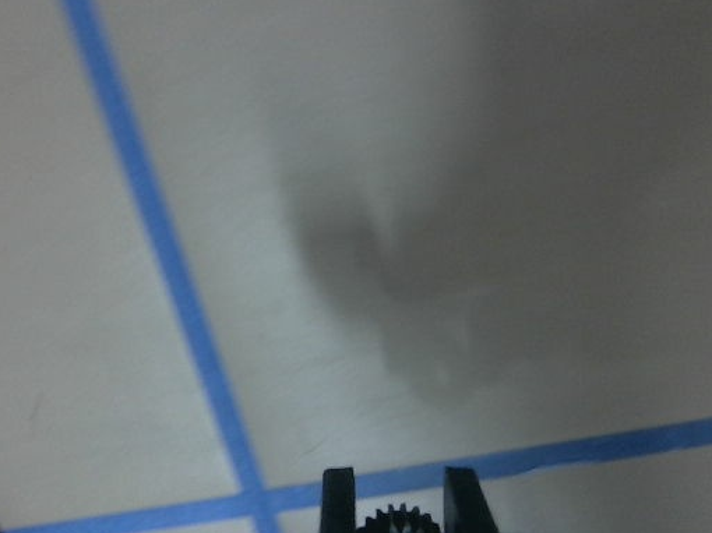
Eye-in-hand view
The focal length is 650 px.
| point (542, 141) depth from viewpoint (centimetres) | 20 |
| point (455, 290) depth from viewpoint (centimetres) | 21 |
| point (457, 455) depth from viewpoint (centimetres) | 22 |
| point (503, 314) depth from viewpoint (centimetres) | 21 |
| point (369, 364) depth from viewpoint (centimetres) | 22 |
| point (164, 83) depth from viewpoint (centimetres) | 20 |
